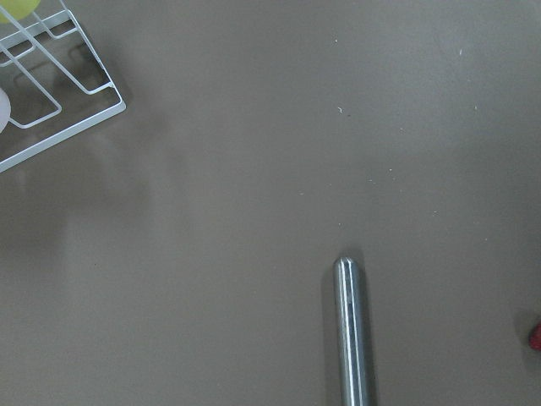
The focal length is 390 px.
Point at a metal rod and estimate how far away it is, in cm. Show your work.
Location: (348, 291)
Edges: (338, 332), (362, 331)
Size in pixels = sqrt((362 - 338)^2 + (332 - 331)^2) = 24 px
Actual size: about 2.2 cm
Depth = focal length * actual size / size in pixels = 390 * 2.2 / 24 = 35.8 cm
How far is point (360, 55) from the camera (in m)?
0.443
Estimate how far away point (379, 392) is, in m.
0.363
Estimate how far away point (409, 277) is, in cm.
38.9
